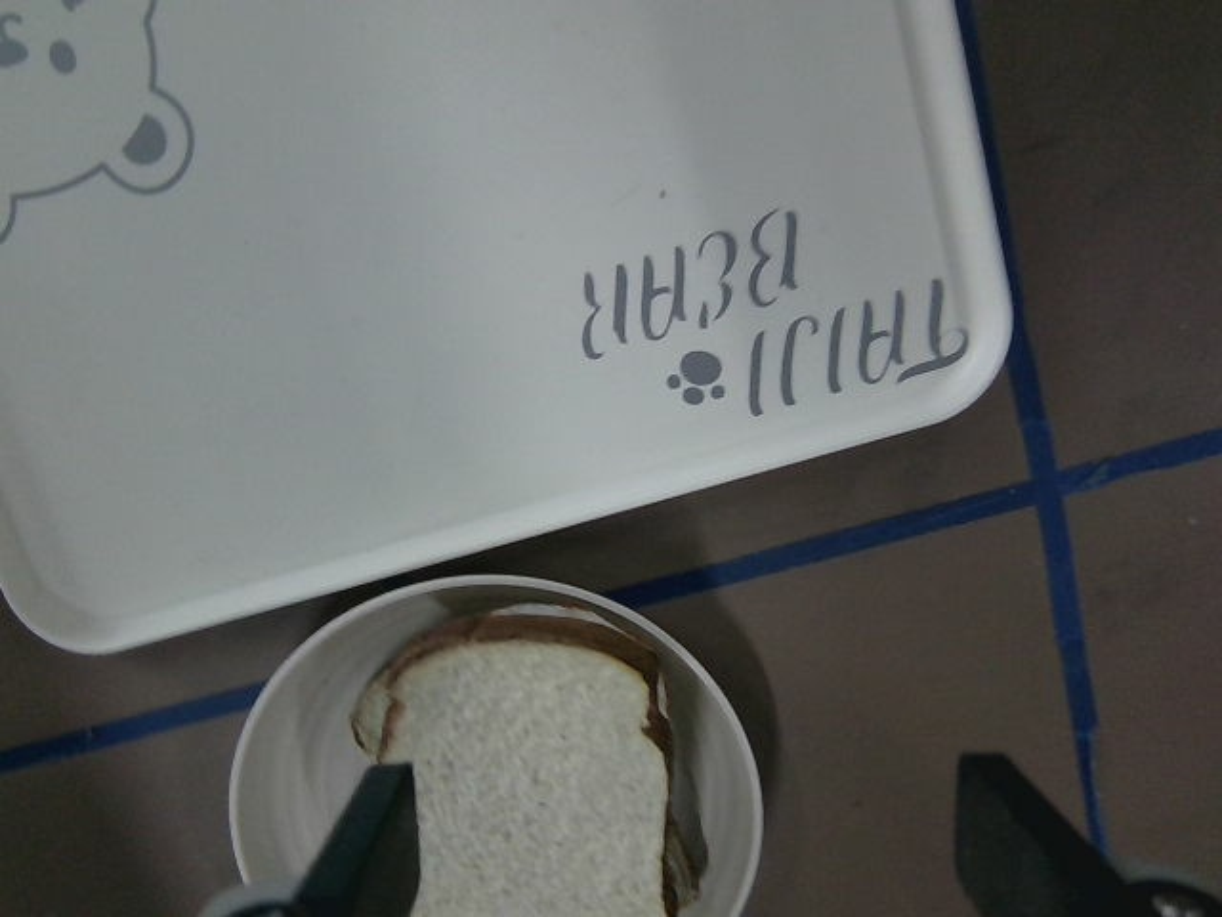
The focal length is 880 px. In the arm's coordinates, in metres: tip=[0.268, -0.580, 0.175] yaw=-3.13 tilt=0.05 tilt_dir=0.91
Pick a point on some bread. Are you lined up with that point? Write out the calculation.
Bread: at (527, 725)
Going straight down, the gripper lands at: (662, 550)
Offset right in the picture ≈ -0.047 m
Offset up in the picture ≈ -0.048 m
Picture right, in the arm's axes = (cos(yaw), sin(yaw)) = (cos(-3.13), sin(-3.13)) = (-1.000, -0.012)
Picture up, in the arm's axes = (-sin(yaw), cos(yaw)) = (0.012, -1.000)
Move = offset right · picture right + offset up · picture up = -0.047 · (-1.000, -0.012) + (-0.048) · (0.012, -1.000) = (0.046, 0.049) m
New position = tip + move = (0.268, -0.580) + (0.046, 0.049) = (0.314, -0.531) m
Distance to move = √(0.046² + 0.049²) = 0.067 m
Lined up (within 0.02 m)? 0.067 ≥ 0.02, so no
